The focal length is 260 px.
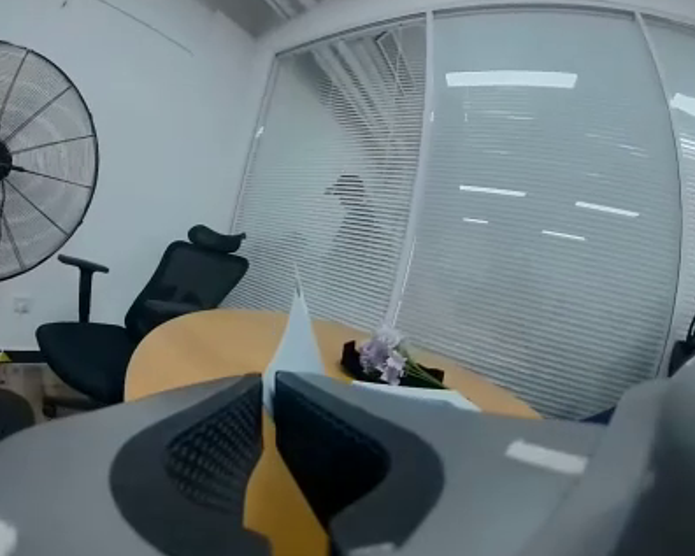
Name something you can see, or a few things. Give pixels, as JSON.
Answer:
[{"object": "cover", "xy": [293, 337]}]

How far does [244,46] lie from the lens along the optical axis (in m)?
1.478

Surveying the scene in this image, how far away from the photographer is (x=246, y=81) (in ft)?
5.134

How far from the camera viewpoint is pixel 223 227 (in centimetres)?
162.9

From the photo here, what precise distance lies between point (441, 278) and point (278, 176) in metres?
1.064

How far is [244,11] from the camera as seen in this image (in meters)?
1.383

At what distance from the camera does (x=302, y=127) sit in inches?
55.99

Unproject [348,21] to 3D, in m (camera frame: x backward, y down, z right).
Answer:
(-1.273, -1.607, 0.122)

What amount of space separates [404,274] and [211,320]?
0.781 metres

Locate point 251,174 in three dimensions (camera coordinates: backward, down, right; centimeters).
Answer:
(-157.4, -68.8, -60.9)

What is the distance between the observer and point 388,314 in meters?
1.154

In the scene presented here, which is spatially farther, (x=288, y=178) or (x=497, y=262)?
(x=288, y=178)

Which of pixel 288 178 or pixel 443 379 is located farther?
pixel 288 178

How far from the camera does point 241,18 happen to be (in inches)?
54.34

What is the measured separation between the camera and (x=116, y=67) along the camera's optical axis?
0.786 m

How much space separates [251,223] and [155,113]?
0.913 m

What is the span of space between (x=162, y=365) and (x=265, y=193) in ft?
4.367
